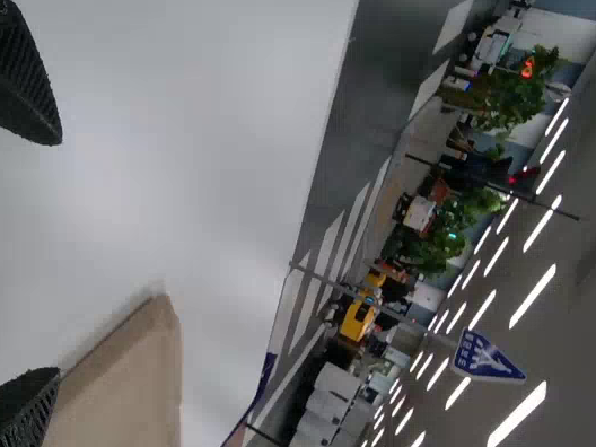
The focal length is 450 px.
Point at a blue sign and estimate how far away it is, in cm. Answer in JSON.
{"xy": [480, 360], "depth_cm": 318.5}
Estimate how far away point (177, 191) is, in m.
0.376
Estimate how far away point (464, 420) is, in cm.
606.7
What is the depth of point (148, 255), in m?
0.380
